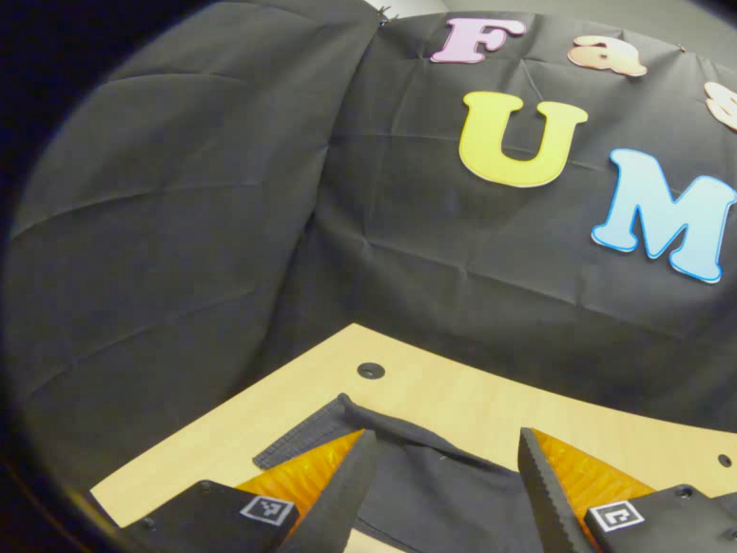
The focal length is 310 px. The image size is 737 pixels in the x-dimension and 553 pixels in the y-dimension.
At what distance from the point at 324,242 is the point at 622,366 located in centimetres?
115.8

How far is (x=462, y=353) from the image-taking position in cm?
89.8

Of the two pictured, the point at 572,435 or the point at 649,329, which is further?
the point at 649,329

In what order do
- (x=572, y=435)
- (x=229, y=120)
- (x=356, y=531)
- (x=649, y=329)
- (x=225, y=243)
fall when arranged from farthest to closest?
(x=225, y=243) → (x=229, y=120) → (x=649, y=329) → (x=572, y=435) → (x=356, y=531)

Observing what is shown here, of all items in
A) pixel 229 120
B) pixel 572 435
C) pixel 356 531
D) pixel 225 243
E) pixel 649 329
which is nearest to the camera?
pixel 356 531

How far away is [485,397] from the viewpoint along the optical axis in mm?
569

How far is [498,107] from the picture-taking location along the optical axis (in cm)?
73.5

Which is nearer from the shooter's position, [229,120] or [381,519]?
[381,519]

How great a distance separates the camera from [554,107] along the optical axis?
63.7 cm

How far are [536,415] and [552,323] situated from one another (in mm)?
332

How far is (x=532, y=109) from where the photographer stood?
2.235ft

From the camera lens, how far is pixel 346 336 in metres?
0.807

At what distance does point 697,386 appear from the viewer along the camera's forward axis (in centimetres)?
41.1

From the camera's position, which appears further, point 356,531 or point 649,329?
point 649,329

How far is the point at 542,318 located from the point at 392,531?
71.5 cm

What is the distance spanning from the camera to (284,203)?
1180 mm

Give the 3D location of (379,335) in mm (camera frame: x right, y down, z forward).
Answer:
(29, 185, 832)

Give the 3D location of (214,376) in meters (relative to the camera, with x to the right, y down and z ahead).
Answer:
(-0.671, 0.431, 1.096)

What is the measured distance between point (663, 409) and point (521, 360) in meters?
0.514

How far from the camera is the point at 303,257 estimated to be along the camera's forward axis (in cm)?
131.2

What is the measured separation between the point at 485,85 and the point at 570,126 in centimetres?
31.6

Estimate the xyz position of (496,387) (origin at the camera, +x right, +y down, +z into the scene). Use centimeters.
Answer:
(28.6, 29.1, 60.8)

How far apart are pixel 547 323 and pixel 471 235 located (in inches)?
14.30
